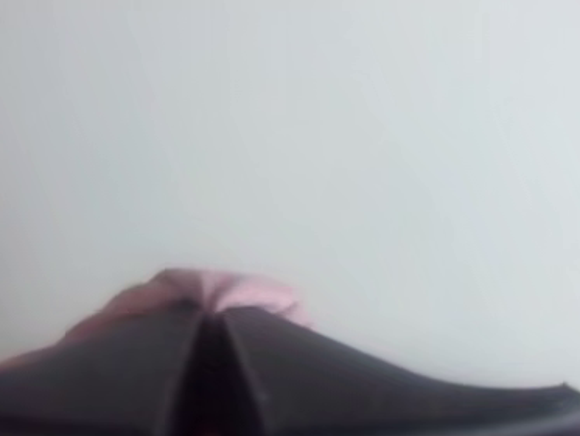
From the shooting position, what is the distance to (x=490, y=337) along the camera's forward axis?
74.9 cm

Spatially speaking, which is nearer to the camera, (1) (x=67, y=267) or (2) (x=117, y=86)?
(2) (x=117, y=86)

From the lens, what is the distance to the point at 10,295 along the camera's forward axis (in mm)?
877

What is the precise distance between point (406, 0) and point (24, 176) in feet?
2.132

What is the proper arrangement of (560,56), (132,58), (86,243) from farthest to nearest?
(86,243) > (132,58) > (560,56)

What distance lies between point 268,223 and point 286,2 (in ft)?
0.999

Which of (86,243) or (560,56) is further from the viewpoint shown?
(86,243)

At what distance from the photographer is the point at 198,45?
2.291 feet

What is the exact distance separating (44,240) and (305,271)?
437mm

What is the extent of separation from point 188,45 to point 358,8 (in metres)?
0.238

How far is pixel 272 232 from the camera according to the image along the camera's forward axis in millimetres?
756

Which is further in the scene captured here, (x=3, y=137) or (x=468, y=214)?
(x=3, y=137)

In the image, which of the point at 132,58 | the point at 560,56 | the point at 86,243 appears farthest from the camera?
the point at 86,243

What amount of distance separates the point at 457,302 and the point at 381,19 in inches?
15.96

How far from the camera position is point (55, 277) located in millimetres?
845

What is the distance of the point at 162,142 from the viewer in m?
0.744

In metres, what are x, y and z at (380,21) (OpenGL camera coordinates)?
(0.122, 0.250, -0.652)

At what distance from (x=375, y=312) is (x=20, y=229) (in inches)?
23.47

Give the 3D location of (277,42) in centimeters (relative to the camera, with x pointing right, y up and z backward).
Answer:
(-1.3, 23.0, -68.1)

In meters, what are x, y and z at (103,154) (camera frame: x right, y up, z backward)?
(-0.280, 0.093, -0.766)

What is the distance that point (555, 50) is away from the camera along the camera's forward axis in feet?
2.042

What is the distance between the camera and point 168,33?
2.300 feet

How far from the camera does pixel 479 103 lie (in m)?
0.660
